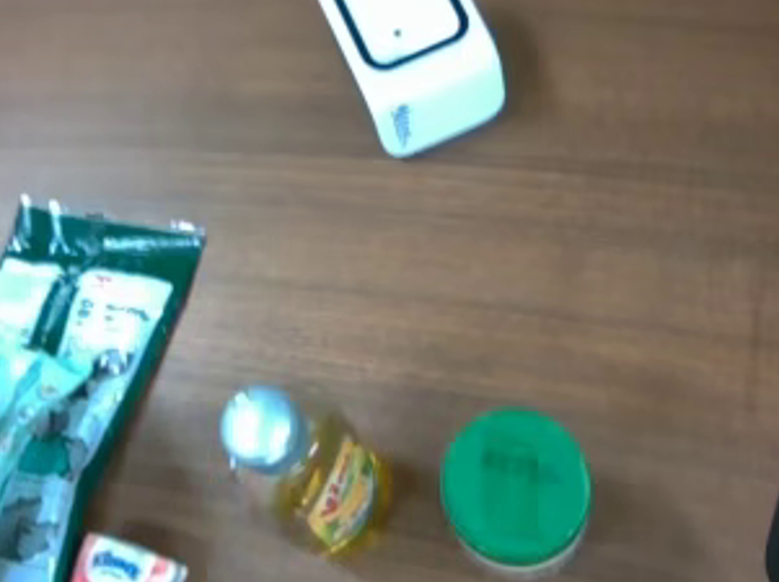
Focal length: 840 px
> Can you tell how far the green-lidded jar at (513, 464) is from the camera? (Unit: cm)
~37.4 centimeters
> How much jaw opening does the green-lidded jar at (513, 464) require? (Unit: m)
~0.064 meters
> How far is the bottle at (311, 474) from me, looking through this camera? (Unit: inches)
~13.6 inches
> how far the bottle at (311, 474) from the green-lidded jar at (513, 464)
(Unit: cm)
~9.3 centimeters
